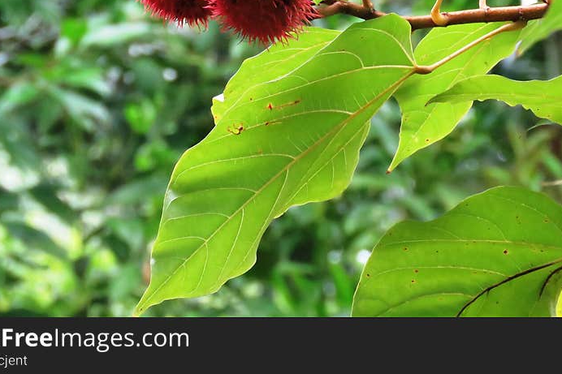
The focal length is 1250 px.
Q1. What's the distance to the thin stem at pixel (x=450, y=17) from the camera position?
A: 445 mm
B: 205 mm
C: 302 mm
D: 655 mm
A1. A

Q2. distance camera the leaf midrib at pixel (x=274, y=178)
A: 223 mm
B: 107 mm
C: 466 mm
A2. C

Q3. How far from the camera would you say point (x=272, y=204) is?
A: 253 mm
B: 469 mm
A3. B

